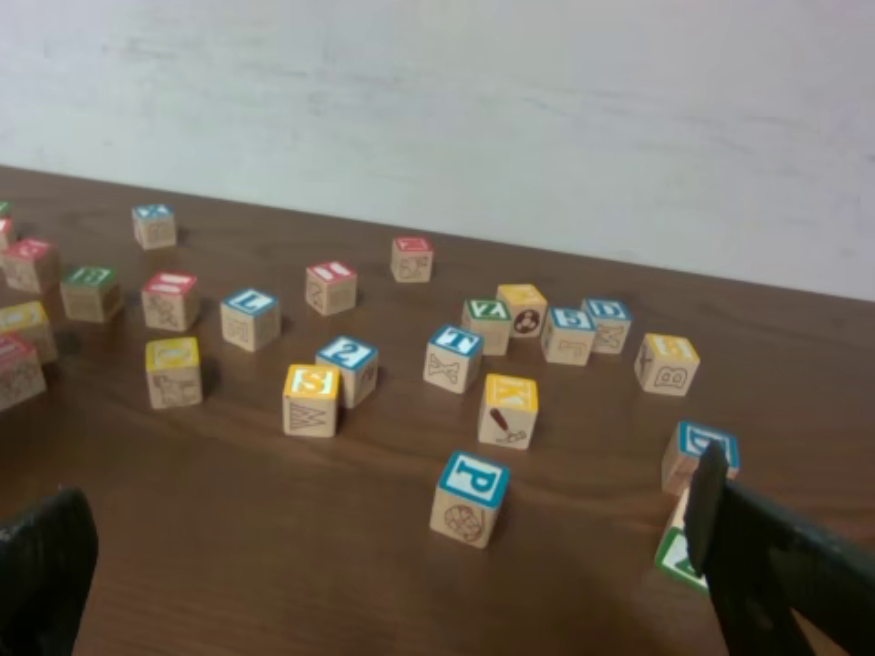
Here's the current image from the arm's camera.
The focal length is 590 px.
If this image loads line by line from the top down, which of the green-faced cube at (92, 290) or the yellow-topped cube at (509, 412) appears on screen first? Answer in JSON.
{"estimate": "the green-faced cube"}
If the yellow-topped cube at (509, 412) and the green-faced cube at (92, 290) swapped places, which way would the green-faced cube at (92, 290) have to move across the image, right or left? Answer in JSON.
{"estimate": "right"}
If the green-faced cube at (92, 290) and the yellow-topped cube at (509, 412) swapped places, would the green-faced cube at (92, 290) end up farther right in the picture? Answer in JSON.
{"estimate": "yes"}
